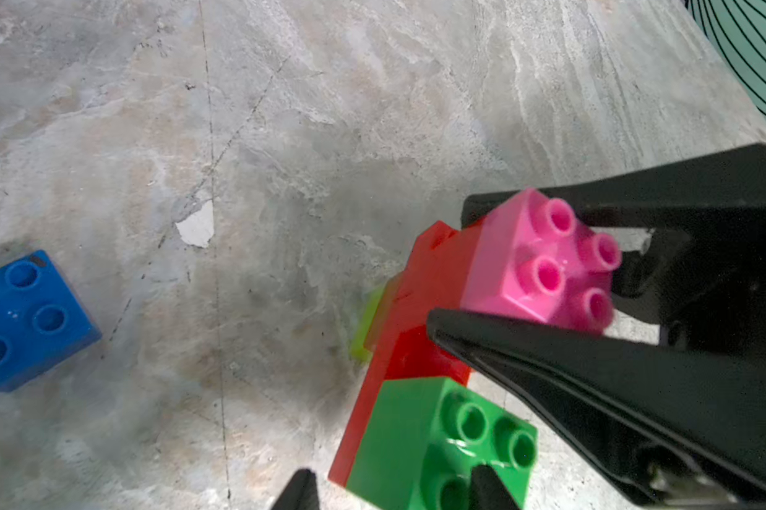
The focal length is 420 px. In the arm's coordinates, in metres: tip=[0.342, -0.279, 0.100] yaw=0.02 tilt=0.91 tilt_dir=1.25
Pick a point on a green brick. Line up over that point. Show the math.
Green brick: pixel (435, 444)
Going straight down, the gripper lands at: (380, 475)
Error right in the image ≈ 0.009 m
Error up in the image ≈ 0.007 m
Image right, in the arm's axes = (cos(yaw), sin(yaw)) = (cos(0.02), sin(0.02)) = (1.000, 0.020)
Image up, in the arm's axes = (-sin(yaw), cos(yaw)) = (-0.020, 1.000)
Move = error right · image right + error up · image up = 0.009 · (1.000, 0.020) + 0.007 · (-0.020, 1.000) = (0.009, 0.007) m
New position = tip + move = (0.342, -0.279) + (0.009, 0.007) = (0.351, -0.272) m
Distance to move = √(0.009² + 0.007²) = 0.011 m
Lined up already (within 0.02 m)? 0.011 < 0.02, so yes
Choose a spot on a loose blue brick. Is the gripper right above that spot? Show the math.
Loose blue brick: pixel (12, 318)
Going straight down, the gripper lands at: (380, 475)
Error right in the image ≈ -0.104 m
Error up in the image ≈ 0.041 m
Image right, in the arm's axes = (cos(yaw), sin(yaw)) = (cos(0.02), sin(0.02)) = (1.000, 0.020)
Image up, in the arm's axes = (-sin(yaw), cos(yaw)) = (-0.020, 1.000)
Move = error right · image right + error up · image up = -0.104 · (1.000, 0.020) + 0.041 · (-0.020, 1.000) = (-0.105, 0.039) m
New position = tip + move = (0.342, -0.279) + (-0.105, 0.039) = (0.237, -0.240) m
Distance to move = √((-0.105)² + 0.039²) = 0.112 m
Lined up (within 0.02 m)? 0.112 ≥ 0.02, so no
